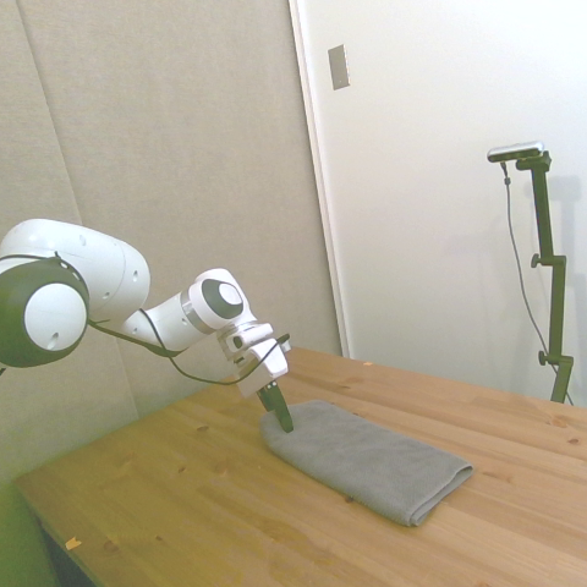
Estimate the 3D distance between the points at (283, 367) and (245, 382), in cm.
15.1
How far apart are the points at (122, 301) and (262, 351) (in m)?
0.283
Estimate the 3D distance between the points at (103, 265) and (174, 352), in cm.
31.7
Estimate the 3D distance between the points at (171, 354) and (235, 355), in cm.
11.5
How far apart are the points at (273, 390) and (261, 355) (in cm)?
9.1
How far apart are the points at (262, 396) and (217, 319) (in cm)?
19.9
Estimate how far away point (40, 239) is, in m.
0.552
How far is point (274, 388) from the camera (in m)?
0.929
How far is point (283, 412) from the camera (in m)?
0.929
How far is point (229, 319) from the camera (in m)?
0.880
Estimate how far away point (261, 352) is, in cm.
87.9
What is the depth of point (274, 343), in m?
0.900
